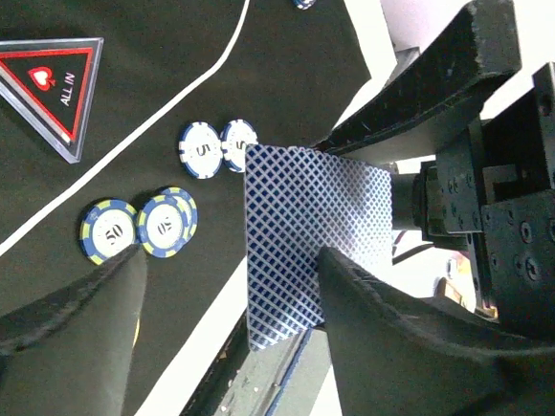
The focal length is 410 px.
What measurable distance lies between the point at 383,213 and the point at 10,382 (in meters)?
0.170

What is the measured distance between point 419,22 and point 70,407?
27.15 inches

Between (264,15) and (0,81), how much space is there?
23.7 cm

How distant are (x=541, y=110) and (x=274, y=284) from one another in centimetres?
9.1

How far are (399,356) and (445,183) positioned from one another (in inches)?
5.09

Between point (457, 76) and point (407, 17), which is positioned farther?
point (407, 17)

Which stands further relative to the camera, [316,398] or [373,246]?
[316,398]

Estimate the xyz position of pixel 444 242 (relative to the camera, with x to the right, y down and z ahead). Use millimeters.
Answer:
(159, 33, 413)

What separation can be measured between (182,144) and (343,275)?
190 mm

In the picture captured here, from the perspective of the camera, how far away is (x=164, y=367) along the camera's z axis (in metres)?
0.264

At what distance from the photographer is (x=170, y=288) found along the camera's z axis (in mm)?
269

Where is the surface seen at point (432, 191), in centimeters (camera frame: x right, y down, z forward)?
(14.8, -1.6, 41.5)

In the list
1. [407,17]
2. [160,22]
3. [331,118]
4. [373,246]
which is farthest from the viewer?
[407,17]

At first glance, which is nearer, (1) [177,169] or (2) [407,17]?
(1) [177,169]

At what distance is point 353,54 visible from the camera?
19.19 inches

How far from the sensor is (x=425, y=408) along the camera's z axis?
0.222 feet

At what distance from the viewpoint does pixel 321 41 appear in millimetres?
428

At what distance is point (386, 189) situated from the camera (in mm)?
204

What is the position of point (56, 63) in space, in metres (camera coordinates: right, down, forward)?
(-0.113, -0.074, 0.198)

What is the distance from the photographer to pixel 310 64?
41.2 cm

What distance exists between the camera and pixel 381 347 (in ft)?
0.281

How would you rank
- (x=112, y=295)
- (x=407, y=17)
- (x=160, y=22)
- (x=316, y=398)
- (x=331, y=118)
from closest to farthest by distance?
1. (x=112, y=295)
2. (x=160, y=22)
3. (x=316, y=398)
4. (x=331, y=118)
5. (x=407, y=17)

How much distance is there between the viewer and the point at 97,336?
0.093m
